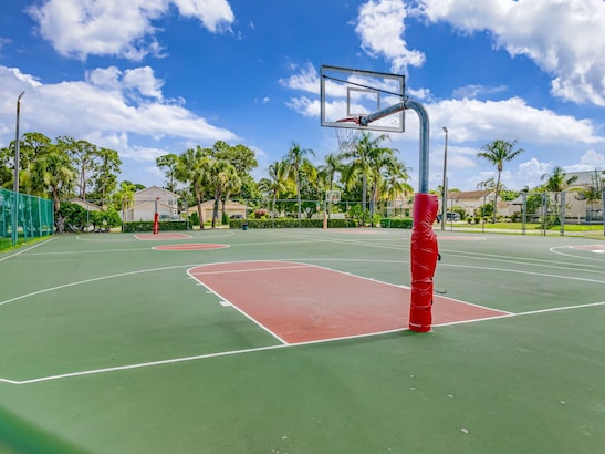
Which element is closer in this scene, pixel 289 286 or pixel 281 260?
pixel 289 286

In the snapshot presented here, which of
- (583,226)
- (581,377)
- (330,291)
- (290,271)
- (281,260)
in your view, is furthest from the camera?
(583,226)

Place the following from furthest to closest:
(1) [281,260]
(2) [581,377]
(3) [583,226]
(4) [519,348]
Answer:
(3) [583,226] → (1) [281,260] → (4) [519,348] → (2) [581,377]

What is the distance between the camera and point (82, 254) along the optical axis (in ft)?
47.8

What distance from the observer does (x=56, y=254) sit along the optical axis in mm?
14596

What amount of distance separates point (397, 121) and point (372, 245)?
8.39 metres

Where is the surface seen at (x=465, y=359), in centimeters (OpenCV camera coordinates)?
(169, 137, 426)

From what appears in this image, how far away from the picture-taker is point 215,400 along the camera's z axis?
325 cm

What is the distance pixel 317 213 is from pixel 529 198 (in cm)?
2360

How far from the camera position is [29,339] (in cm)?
473

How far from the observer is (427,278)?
5.07 meters

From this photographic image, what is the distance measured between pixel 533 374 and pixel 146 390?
3.55m

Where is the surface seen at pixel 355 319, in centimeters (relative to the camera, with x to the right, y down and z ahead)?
(75, 130, 572)

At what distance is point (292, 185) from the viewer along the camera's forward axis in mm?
42083

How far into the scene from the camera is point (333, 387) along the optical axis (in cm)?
354

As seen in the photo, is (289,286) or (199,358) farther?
(289,286)

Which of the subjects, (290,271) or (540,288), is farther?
(290,271)

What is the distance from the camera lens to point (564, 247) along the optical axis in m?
18.1

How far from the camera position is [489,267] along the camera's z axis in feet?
37.5

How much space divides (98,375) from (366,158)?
37.0m

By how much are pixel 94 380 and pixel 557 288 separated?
8.48m

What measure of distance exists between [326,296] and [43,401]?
15.7 feet

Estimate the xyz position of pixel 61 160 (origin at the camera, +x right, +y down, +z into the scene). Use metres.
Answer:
(-17.41, -4.84, 28.19)
